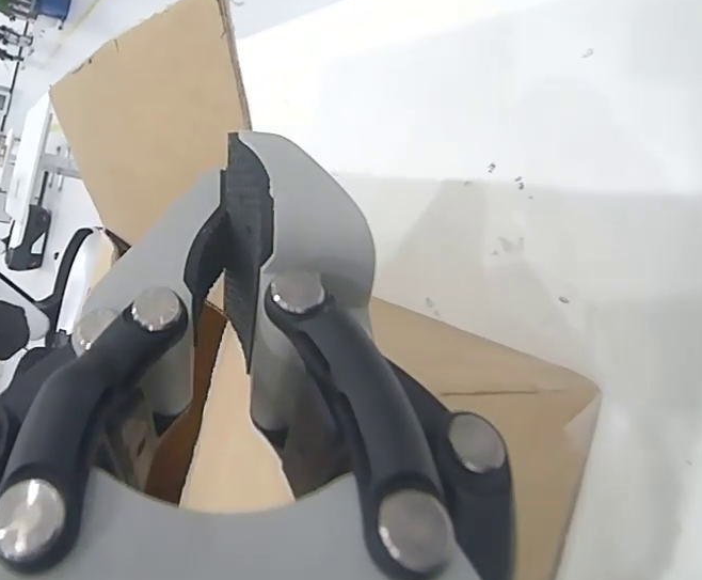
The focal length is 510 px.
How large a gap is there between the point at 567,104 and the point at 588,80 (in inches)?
0.58

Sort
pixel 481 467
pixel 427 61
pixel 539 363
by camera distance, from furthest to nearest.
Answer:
1. pixel 427 61
2. pixel 539 363
3. pixel 481 467

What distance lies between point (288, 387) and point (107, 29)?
14.855 ft

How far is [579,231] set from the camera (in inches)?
10.58

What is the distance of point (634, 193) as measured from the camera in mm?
250

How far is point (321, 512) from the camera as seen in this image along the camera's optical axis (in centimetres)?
6.8

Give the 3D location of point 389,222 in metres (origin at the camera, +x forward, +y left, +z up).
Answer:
(0.366, -0.024, 0.045)

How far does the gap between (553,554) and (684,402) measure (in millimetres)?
87

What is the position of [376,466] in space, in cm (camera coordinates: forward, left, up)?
(7.2, -0.2, -2.2)

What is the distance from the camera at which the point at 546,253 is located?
11.06 inches

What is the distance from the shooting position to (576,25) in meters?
0.267

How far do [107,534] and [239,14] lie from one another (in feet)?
7.243

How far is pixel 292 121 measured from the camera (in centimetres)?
46.8

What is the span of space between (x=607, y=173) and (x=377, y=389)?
0.737ft

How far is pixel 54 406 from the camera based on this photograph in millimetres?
68

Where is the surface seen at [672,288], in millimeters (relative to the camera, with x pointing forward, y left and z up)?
(240, -130, 1)

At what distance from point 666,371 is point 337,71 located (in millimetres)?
309

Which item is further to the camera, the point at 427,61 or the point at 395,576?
the point at 427,61

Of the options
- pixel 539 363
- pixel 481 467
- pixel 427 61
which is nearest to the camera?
pixel 481 467

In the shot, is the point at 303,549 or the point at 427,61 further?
the point at 427,61

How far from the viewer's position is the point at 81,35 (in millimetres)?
4241

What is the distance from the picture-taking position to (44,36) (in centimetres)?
541.1

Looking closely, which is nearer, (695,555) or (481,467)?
(481,467)
